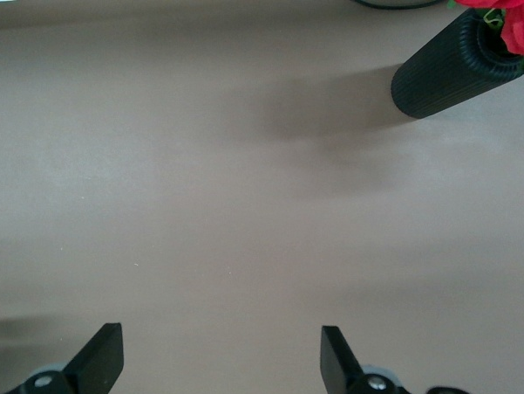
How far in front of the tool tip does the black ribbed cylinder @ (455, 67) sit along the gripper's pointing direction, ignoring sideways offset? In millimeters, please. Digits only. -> 247
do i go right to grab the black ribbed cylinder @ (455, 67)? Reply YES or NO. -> YES
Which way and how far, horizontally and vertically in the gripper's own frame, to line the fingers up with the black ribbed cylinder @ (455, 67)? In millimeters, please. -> 255 to the right and 199 up
